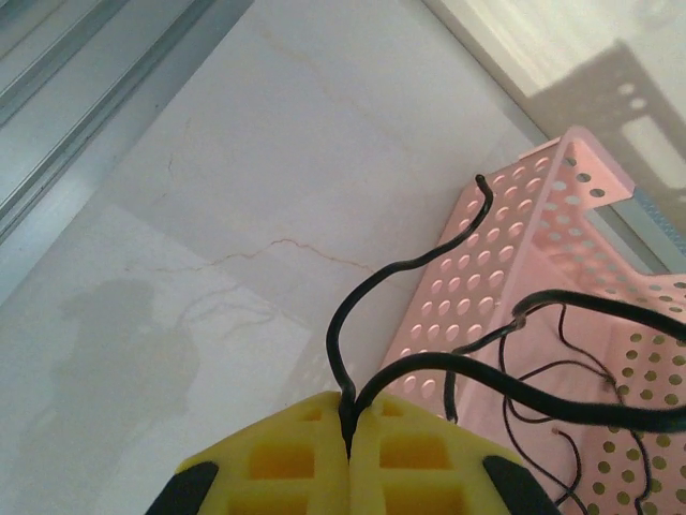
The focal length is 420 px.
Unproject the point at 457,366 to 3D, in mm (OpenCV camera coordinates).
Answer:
(21, 20, 77)

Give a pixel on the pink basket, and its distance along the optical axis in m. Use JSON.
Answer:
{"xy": [504, 268], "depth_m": 0.193}

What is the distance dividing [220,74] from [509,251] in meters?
0.171

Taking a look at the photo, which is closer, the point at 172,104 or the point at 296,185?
the point at 172,104

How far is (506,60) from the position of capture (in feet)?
1.068

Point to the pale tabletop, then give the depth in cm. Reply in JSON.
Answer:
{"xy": [214, 161], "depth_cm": 21.2}

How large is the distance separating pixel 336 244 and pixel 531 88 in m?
0.223

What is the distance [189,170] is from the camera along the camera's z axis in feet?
0.675

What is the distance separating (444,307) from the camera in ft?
0.722

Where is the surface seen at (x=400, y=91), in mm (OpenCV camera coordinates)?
(37, -107, 272)

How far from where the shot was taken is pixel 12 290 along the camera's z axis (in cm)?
17.0

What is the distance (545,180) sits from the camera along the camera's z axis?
20.6 cm

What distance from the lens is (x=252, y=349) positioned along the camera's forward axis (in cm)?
21.2

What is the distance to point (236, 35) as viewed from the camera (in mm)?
224

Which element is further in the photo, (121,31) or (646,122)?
(646,122)

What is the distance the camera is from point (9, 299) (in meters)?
0.168

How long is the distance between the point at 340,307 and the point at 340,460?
0.168 meters

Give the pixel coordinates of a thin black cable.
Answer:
(337, 321)

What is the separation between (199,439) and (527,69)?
33.6cm

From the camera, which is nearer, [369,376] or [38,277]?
[38,277]
